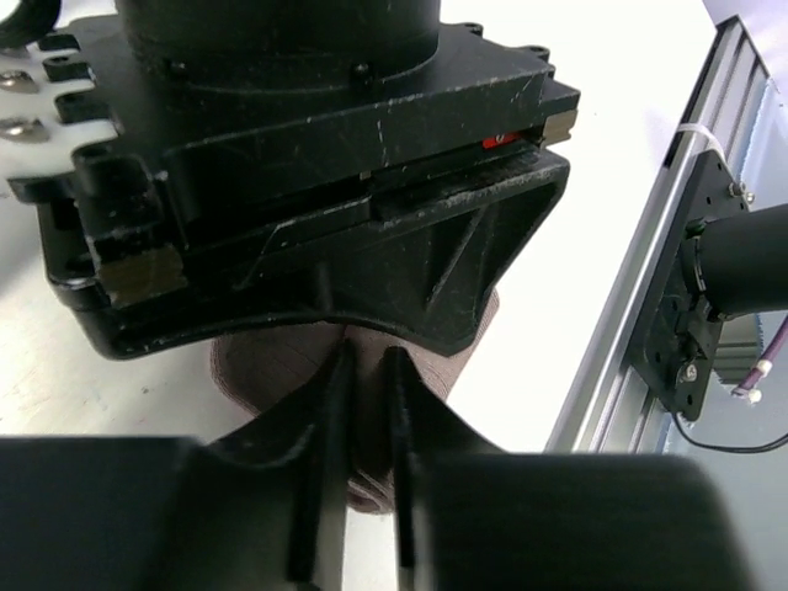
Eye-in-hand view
1. Distance, please: fingertips to the taupe fabric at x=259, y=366. I need it in cm.
~3.6 cm
